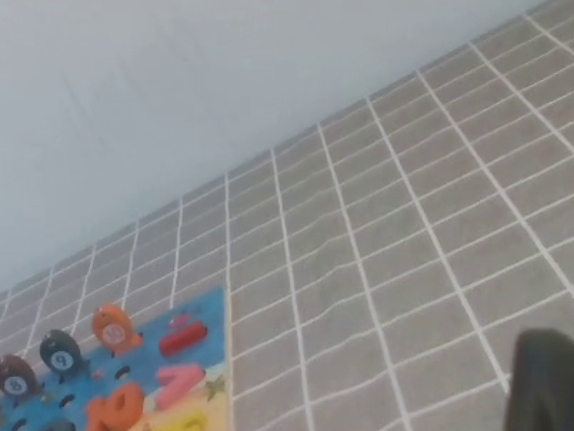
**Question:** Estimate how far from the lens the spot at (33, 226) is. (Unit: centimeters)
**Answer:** 81.8cm

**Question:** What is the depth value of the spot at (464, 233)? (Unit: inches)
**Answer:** 20.5in

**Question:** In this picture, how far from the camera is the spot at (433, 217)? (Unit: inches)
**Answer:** 21.8in

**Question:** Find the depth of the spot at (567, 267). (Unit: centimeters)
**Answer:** 45.0cm

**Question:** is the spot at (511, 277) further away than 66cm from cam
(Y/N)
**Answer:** N

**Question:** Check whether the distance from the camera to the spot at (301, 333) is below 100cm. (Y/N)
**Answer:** Y

